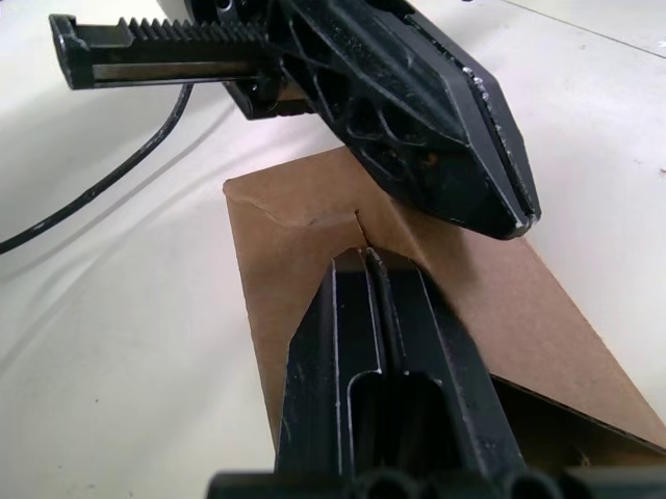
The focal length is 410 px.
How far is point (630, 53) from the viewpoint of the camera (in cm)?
20.7

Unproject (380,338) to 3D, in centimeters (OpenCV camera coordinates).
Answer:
(0.7, 1.5, 6.6)

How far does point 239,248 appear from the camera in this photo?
12.3 centimetres

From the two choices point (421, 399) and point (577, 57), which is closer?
point (421, 399)

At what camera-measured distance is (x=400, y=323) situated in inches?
2.66

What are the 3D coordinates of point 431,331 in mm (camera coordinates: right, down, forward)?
(16, 14, 67)

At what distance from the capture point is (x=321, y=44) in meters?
0.088

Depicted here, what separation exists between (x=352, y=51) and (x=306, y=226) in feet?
0.169

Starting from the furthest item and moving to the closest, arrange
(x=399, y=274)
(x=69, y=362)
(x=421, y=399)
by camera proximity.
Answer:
1. (x=69, y=362)
2. (x=399, y=274)
3. (x=421, y=399)

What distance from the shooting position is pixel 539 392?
0.074 m

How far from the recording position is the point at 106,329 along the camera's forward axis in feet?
0.595

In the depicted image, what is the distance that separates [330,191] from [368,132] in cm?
3.9

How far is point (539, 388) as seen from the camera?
0.244ft

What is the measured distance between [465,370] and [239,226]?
0.286 ft

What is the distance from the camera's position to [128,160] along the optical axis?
22.8cm

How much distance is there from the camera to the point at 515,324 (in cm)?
8.3

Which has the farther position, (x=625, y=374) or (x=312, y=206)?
(x=312, y=206)

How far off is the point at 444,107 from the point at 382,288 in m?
0.037

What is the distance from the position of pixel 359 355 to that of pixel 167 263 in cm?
15.7

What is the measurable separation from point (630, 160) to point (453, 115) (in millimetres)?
140

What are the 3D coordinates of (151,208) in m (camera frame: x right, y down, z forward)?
(-0.097, -0.020, 0.213)

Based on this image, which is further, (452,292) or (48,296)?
(48,296)

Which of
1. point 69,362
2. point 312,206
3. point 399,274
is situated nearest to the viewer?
point 399,274
